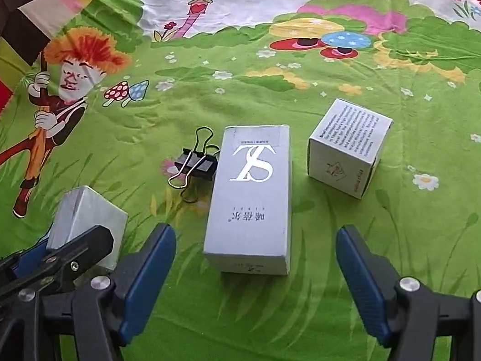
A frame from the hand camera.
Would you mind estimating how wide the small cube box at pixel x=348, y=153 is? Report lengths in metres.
0.041 metres.
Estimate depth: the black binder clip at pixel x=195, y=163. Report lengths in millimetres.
187 millimetres.
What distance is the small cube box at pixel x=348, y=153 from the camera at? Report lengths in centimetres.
14.7 centimetres.
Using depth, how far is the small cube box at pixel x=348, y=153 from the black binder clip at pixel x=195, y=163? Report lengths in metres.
0.100 metres.
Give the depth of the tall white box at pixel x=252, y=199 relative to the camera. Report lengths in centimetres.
14.4 centimetres.
